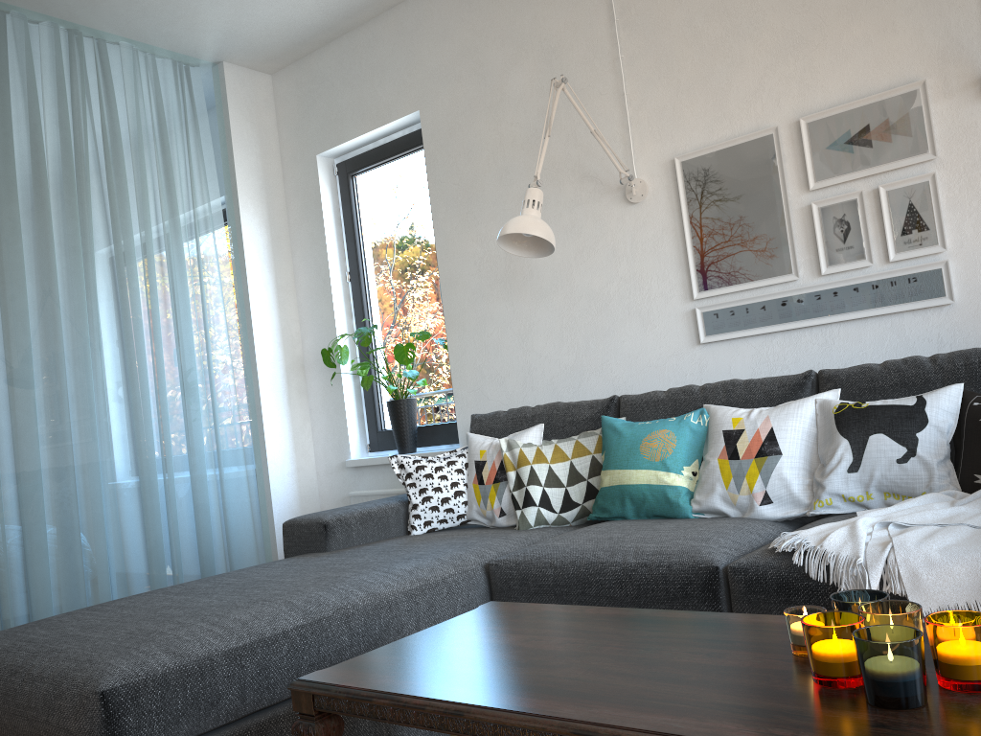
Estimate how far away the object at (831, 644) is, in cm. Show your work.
Opposite edges: (832, 611), (831, 687)
True size ≈ 10.1 cm
Size in pixels = sqrt((832 - 831)^2 + (687 - 611)^2) = 76 px
Focal length ≈ 850 px
Depth = focal length * true size / size in pixels = 850 * 10.1 / 76 = 113.0 cm
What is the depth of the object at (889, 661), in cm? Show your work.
Opposite edges: (889, 624), (889, 708)
True size ≈ 10.2 cm
Size in pixels = 708 - 624 = 84 px
Depth = focal length * true size / size in pixels = 850 * 10.2 / 84 = 103.2 cm
